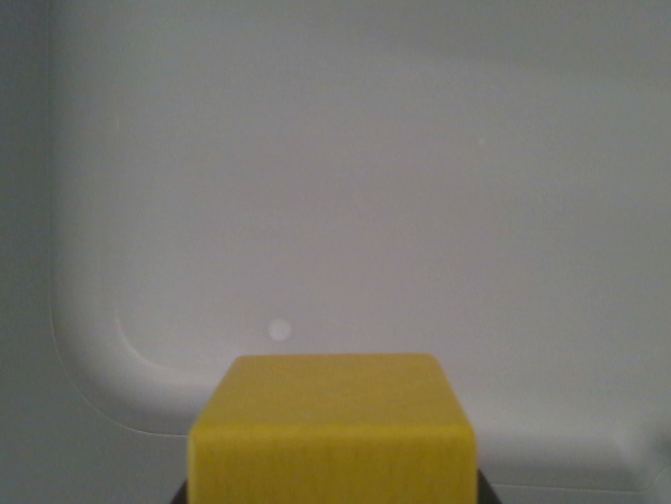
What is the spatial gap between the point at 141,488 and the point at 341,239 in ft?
0.72

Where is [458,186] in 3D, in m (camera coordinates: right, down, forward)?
(0.079, -0.042, 0.444)

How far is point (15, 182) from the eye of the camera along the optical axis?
0.44 metres

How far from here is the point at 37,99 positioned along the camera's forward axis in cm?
43.9

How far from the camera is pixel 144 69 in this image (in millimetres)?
440

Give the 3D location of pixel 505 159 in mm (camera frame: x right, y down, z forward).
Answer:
(108, -59, 440)

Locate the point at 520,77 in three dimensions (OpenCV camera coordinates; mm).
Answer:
(116, -109, 433)

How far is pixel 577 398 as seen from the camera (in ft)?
1.51

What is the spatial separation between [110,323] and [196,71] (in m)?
0.18

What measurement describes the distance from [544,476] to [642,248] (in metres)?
0.17

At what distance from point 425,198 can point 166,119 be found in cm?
17.4

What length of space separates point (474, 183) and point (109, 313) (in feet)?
0.84

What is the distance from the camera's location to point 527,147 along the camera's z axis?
1.438 feet

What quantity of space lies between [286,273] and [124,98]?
152 millimetres

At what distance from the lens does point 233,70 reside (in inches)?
17.24

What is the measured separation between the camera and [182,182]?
1.473 ft

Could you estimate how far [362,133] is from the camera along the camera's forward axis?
441mm

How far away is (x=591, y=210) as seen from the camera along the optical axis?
0.44 metres
